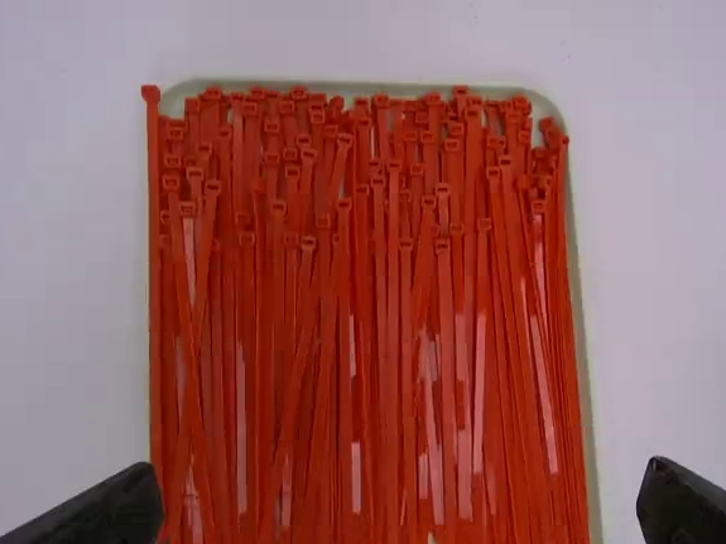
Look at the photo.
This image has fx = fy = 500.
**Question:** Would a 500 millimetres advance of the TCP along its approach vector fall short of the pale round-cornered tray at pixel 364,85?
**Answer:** no

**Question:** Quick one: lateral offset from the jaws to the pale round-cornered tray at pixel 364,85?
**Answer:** 0.9 inches left

